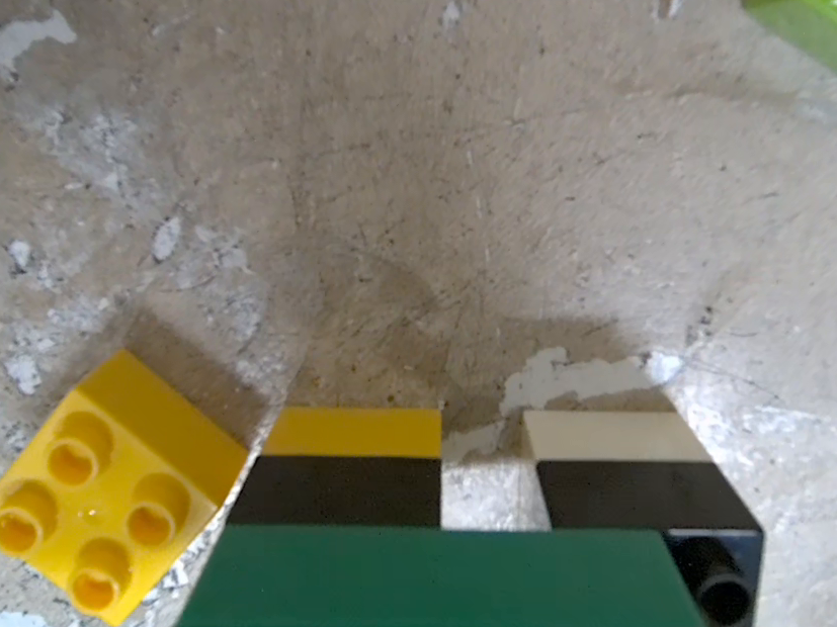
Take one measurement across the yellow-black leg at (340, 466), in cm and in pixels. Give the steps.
Physical size ≈ 3.1 cm
Opposite edges: (251, 466), (439, 468)
Apparent size = √((439 − 251)² + (468 − 466)²) = 188 px
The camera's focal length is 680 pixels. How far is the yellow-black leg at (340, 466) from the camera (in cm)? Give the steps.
Depth = focal length × physical size ÷ apparent size = 680 × 3.1 ÷ 188 = 11.2 cm
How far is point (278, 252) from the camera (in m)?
0.13
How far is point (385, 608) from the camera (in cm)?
7.8
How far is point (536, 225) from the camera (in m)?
0.13
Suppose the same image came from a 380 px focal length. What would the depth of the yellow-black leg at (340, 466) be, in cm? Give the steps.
Depth = focal length × physical size ÷ apparent size = 380 × 3.1 ÷ 188 = 6.3 cm
